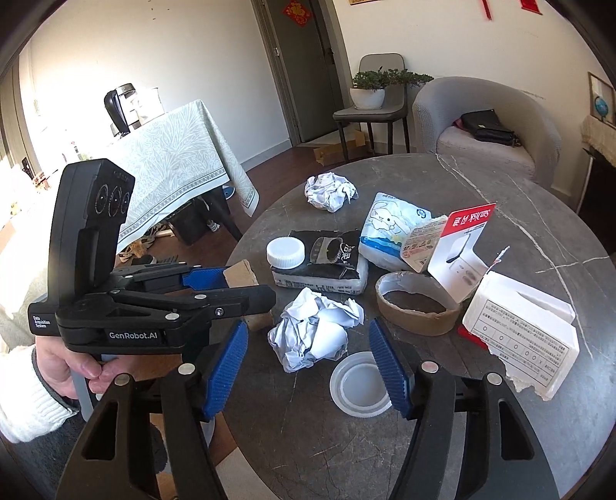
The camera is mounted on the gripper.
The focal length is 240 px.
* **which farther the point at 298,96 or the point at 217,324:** The point at 298,96.
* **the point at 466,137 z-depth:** 818 millimeters.
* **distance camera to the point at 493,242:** 177 millimeters.
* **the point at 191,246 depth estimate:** 1303 millimeters.
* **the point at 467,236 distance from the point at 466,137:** 1078 millimeters.
